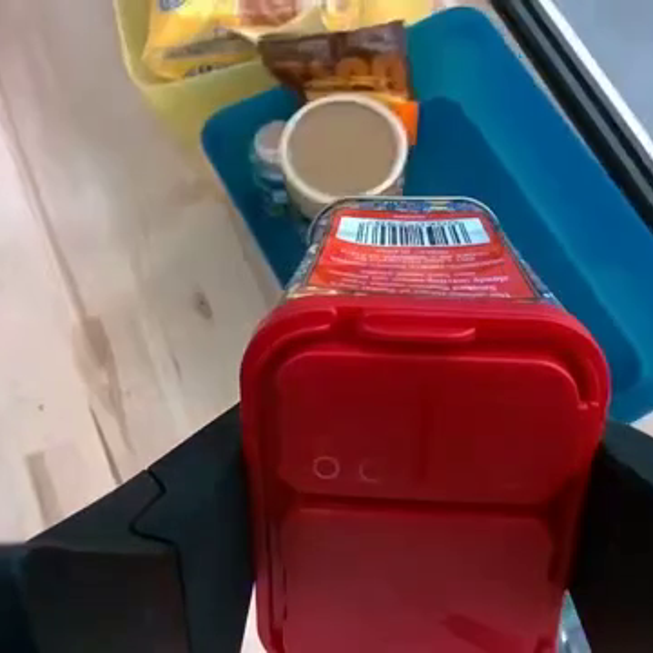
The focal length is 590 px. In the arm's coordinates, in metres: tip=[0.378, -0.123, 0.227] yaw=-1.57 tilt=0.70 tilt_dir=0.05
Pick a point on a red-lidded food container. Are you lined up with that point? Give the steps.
Red-lidded food container: pixel (414, 365)
Going straight down, the gripper lands at: (412, 425)
Error right in the picture ≈ -0.002 m
Error up in the picture ≈ 0.000 m
Picture right, in the arm's axes = (cos(yaw), sin(yaw)) = (cos(-1.57), sin(-1.57)) = (0.001, -1.000)
Picture up, in the arm's axes = (-sin(yaw), cos(yaw)) = (1.000, 0.001)
Move = error right × picture right + error up × picture up = -0.002 × (0.001, -1.000) + 0.000 × (1.000, 0.001) = (0.000, 0.002) m
Goal = tip + move = (0.378, -0.123) + (0.000, 0.002) = (0.378, -0.121) m
Length of the move = √(0.000² + 0.002²) = 0.002 m
Lined up (within 0.02 m)? 0.002 < 0.02, so yes
